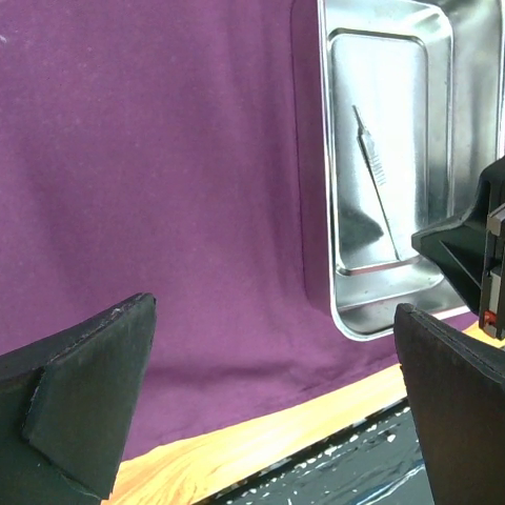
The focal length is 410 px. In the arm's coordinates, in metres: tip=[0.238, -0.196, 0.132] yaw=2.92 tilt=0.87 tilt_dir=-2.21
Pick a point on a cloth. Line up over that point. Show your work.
Cloth: at (115, 142)
Going straight down, the gripper lands at: (192, 267)
Gap right in the picture ≈ -0.045 m
Gap up in the picture ≈ 0.072 m
Picture right, in the arm's axes = (cos(yaw), sin(yaw)) = (cos(2.92), sin(2.92)) = (-0.976, 0.220)
Picture up, in the arm's axes = (-sin(yaw), cos(yaw)) = (-0.220, -0.976)
Move = gap right * picture right + gap up * picture up = -0.045 * (-0.976, 0.220) + 0.072 * (-0.220, -0.976) = (0.028, -0.080) m
New position = tip + move = (0.238, -0.196) + (0.028, -0.080) = (0.266, -0.276) m
Length of the move = sqrt(0.028^2 + (-0.080)^2) = 0.085 m
Already lined up (within 0.02 m)? 0.085 >= 0.02, so no
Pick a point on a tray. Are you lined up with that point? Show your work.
Tray: at (413, 71)
Going straight down, the gripper lands at: (192, 267)
Gap right in the picture ≈ 0.169 m
Gap up in the picture ≈ 0.147 m
Picture right, in the arm's axes = (cos(yaw), sin(yaw)) = (cos(2.92), sin(2.92)) = (-0.976, 0.220)
Picture up, in the arm's axes = (-sin(yaw), cos(yaw)) = (-0.220, -0.976)
Move = gap right * picture right + gap up * picture up = 0.169 * (-0.976, 0.220) + 0.147 * (-0.220, -0.976) = (-0.197, -0.106) m
New position = tip + move = (0.238, -0.196) + (-0.197, -0.106) = (0.041, -0.302) m
Length of the move = sqrt((-0.197)^2 + (-0.106)^2) = 0.224 m
Lined up (within 0.02 m)? 0.224 >= 0.02, so no
